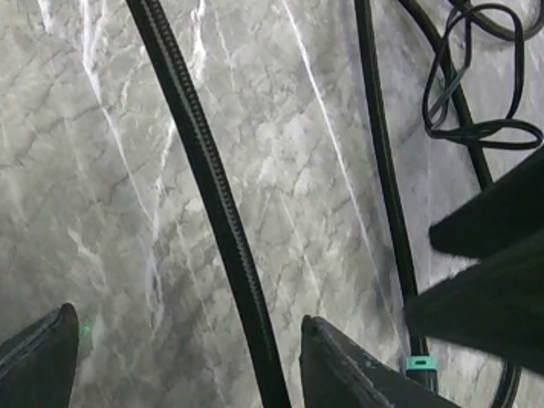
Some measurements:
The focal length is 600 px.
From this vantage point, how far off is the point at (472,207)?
The depth is 252 millimetres.

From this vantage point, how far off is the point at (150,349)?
The depth is 164 millimetres.

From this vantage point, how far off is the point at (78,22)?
The depth is 178 millimetres.

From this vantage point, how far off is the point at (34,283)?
The depth is 145 millimetres.

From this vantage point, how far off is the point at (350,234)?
The depth is 246 millimetres.

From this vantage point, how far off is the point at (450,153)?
The depth is 326 millimetres.

